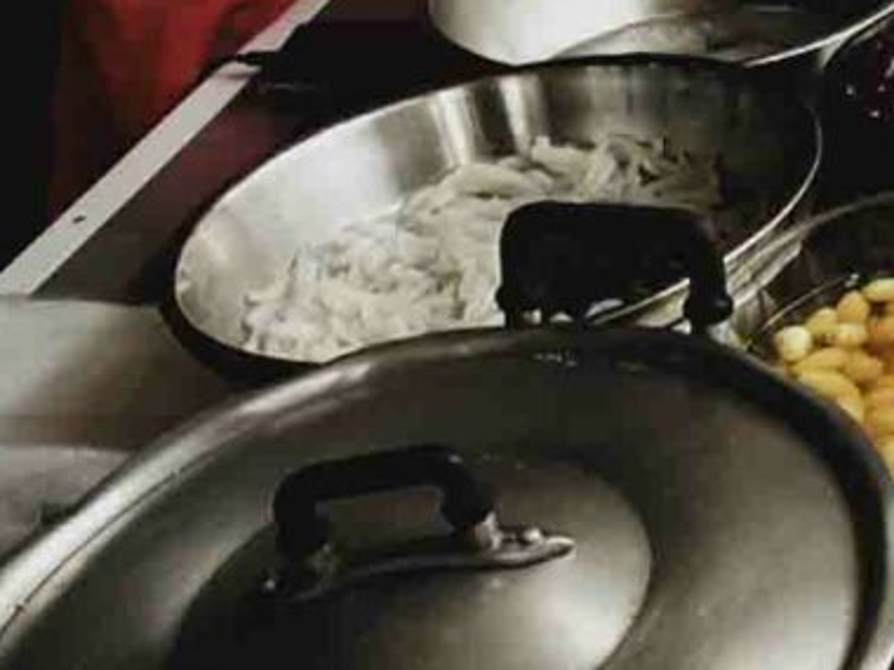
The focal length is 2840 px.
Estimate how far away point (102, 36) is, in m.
1.72
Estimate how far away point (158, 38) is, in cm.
171.7
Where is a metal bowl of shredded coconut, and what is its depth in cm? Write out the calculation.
Location: (457, 193)
Edges: (172, 295), (803, 106)
Apparent size = sqrt((803 - 172)**2 + (295 - 106)**2) = 659 px
Real size ~ 30.8 cm
Depth = focal length * real size / apparent size = 2840 * 30.8 / 659 = 132.7 cm
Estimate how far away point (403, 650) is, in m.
0.84
